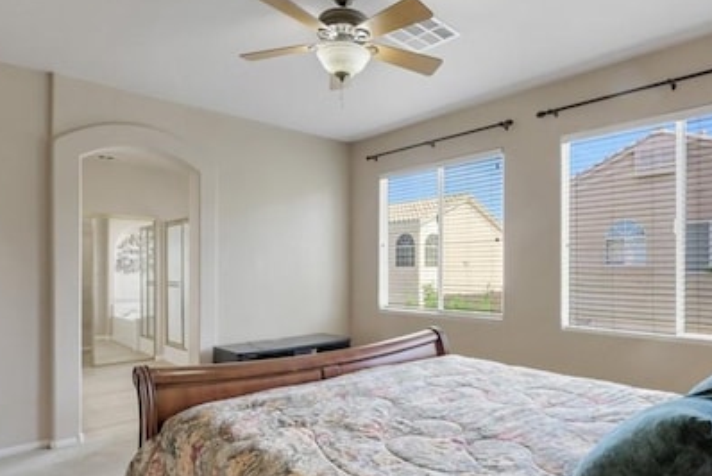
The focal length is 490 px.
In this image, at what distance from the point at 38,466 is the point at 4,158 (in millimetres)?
2174

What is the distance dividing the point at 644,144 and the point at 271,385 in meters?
3.02

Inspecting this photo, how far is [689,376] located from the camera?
10.1 ft

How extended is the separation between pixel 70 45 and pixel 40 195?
1140 millimetres

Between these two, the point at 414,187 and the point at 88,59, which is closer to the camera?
the point at 88,59

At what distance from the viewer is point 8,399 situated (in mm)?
3577

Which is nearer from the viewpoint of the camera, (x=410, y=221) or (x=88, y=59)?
(x=88, y=59)

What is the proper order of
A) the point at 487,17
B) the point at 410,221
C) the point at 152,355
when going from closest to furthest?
the point at 487,17 < the point at 410,221 < the point at 152,355

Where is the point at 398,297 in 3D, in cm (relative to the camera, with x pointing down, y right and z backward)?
(67, 47, -532)

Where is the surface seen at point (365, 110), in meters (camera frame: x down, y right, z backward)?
(-1.18, 0.10, -4.68)

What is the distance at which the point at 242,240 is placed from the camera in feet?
16.2

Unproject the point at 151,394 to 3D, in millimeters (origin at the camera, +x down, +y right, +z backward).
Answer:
(643, -830, -1999)

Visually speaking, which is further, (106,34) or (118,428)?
(118,428)

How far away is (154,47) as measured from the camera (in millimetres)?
3417

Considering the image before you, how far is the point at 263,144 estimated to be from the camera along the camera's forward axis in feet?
16.8

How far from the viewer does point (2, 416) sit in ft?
11.6

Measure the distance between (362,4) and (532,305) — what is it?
2.58m

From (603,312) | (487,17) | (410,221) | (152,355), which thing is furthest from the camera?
(152,355)

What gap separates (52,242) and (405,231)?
3198mm

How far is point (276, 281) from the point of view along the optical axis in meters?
5.17

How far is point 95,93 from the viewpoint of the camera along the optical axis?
409 cm

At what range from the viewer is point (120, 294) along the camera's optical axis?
8812 mm

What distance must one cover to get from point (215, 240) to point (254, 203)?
584 mm
